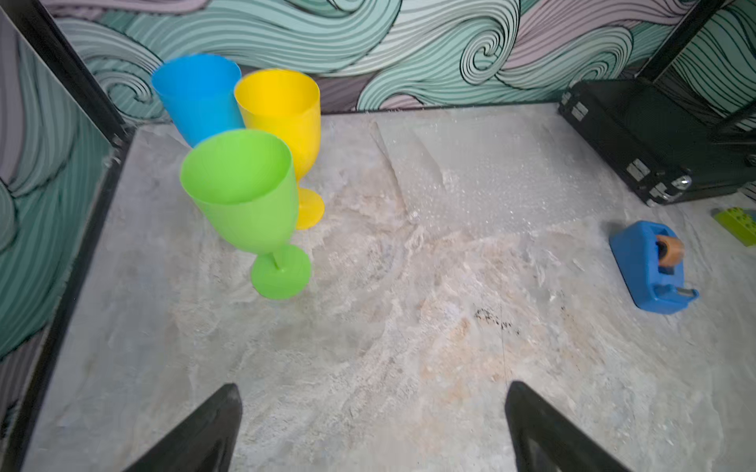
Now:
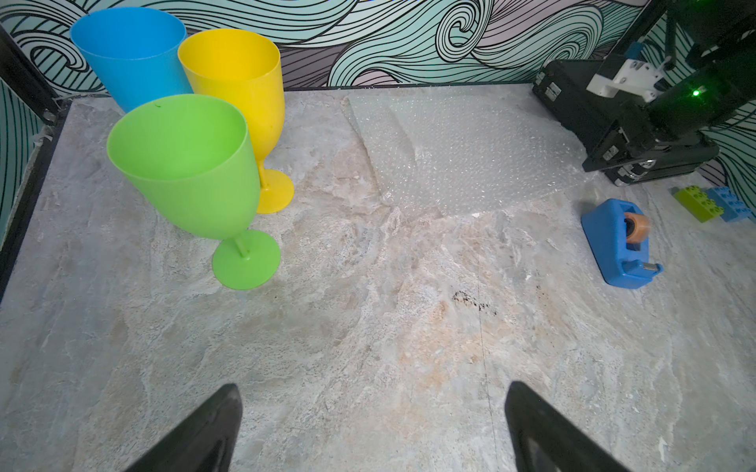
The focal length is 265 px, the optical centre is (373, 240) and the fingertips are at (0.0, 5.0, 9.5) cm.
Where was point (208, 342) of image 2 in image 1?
[246, 346]
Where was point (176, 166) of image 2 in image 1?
[231, 192]
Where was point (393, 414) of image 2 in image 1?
[414, 426]
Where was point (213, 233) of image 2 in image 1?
[256, 249]
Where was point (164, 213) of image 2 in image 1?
[217, 231]
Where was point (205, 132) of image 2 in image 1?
[255, 162]
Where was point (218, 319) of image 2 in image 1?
[255, 326]
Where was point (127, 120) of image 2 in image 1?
[194, 153]
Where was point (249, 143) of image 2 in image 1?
[293, 172]
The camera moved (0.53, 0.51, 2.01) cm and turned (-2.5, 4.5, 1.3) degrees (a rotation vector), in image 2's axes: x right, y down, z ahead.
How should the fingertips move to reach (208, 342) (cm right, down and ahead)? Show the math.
In image 1: (246, 346)
Lens distortion: small
Without the rotation = (246, 346) rotated by (2.5, -4.5, -1.3) degrees = (224, 340)
Shift in x = 224 - 208 = 16 px
Pixels from centre = 224 - 373 = -149 px
Depth = (focal length × move right - pixels from centre × move ahead) / shift = (265 × 0.53 - (-149) × 2.01) / 16 = (140.45 - (-299.49)) / 16 = 439.94 / 16 = 27.5 cm
Right of the camera ≈ -17.1 cm
Down from the camera ≈ 9.8 cm
Offset = (right, down, depth) - fingertips = (-17.1, 9.8, 27.5) - (0.0, 5.0, 9.5) = (-17.1, 4.8, 18.0) cm
Between the fingers? no
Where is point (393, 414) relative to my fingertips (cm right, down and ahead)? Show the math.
In image 1: (414, 426)
Lens distortion: small
Without the rotation = (414, 426) rotated by (2.5, -4.5, -1.3) degrees = (396, 407)
Shift in y = 407 - 414 = -7 px, too small to triangulate
Estimated depth ≈ 26.3 cm
Right of the camera ≈ 2.0 cm
Down from the camera ≈ 16.2 cm
Offset = (right, down, depth) - fingertips = (2.0, 16.2, 26.3) - (0.0, 5.0, 9.5) = (2.0, 11.2, 16.8) cm
Between the fingers? no
